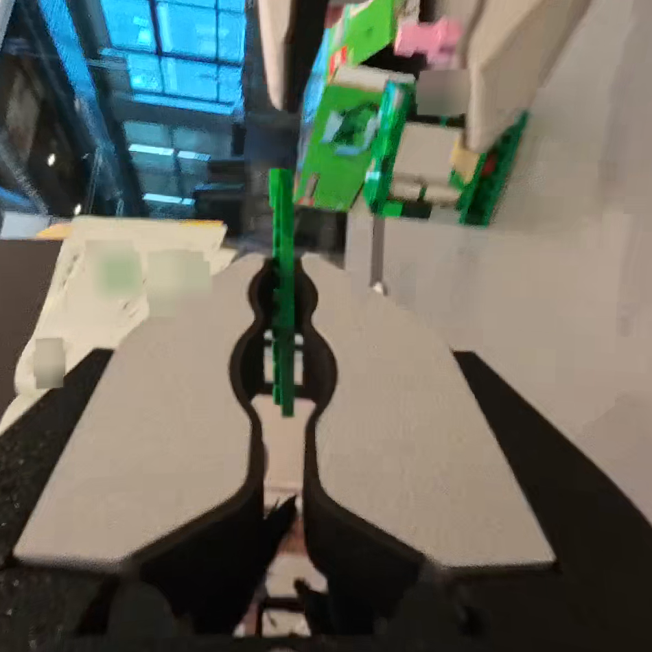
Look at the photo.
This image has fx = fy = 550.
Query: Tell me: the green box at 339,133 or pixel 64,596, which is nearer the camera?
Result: pixel 64,596
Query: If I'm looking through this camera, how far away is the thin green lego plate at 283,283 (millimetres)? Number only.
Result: 127
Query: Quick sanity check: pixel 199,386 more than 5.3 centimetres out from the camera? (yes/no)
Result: yes
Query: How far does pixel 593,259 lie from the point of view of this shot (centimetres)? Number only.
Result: 21.3
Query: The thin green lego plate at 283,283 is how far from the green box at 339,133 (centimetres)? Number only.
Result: 46.2
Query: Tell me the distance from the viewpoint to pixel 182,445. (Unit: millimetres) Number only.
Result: 77
